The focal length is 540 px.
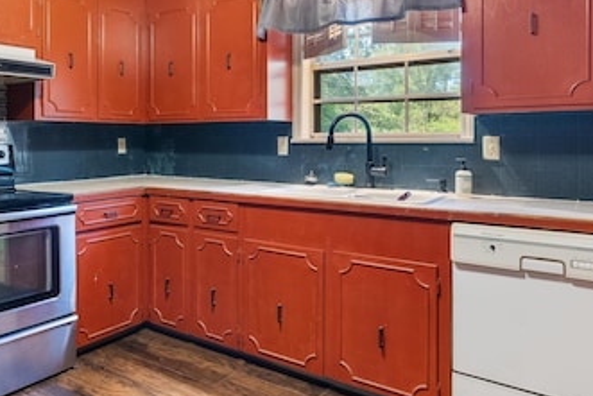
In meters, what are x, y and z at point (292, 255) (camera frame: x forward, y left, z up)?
(2.67, 0.03, -0.27)

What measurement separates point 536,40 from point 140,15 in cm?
237

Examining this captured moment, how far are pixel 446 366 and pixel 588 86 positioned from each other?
47.9 inches

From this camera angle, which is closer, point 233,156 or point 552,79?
point 552,79

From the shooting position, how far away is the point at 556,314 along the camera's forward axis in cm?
218

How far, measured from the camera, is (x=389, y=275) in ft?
8.05

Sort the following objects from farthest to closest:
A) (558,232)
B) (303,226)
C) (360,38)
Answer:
(360,38), (303,226), (558,232)

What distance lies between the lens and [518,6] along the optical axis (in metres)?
2.40

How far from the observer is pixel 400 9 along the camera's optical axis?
105 inches

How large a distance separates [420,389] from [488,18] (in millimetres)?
1574

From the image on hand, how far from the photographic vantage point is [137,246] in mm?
3088

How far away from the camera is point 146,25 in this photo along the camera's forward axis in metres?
3.52

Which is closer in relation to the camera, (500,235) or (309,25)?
(500,235)

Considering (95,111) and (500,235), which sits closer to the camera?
(500,235)

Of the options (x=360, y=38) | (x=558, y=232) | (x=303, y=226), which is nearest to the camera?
(x=558, y=232)

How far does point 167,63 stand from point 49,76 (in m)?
0.94

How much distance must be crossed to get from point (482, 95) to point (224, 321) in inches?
65.0

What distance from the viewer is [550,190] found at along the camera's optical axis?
2663 mm

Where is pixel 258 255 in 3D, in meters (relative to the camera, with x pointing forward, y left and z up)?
(2.77, 0.20, -0.28)

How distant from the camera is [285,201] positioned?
264 centimetres

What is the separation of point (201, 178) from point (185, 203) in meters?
0.70

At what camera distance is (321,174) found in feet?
10.5

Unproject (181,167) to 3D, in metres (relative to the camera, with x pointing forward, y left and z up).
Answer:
(3.76, 0.82, 0.22)
